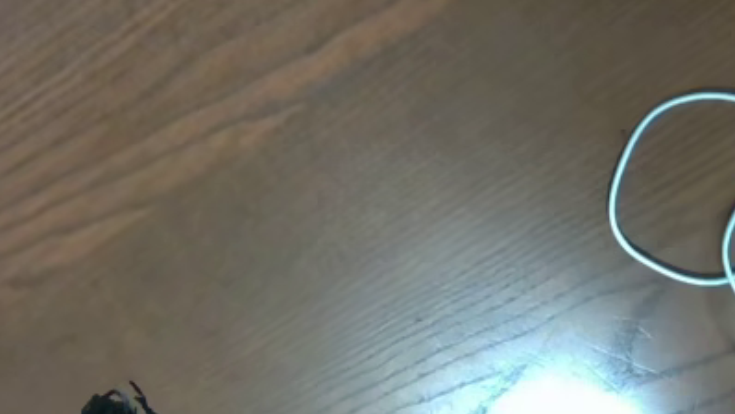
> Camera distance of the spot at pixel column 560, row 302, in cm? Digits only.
30.9
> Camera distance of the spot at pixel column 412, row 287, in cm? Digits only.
32.4
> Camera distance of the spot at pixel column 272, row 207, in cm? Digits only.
33.5
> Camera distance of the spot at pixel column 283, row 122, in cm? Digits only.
32.8
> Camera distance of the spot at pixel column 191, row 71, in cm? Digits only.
33.5
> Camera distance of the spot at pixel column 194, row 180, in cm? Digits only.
34.2
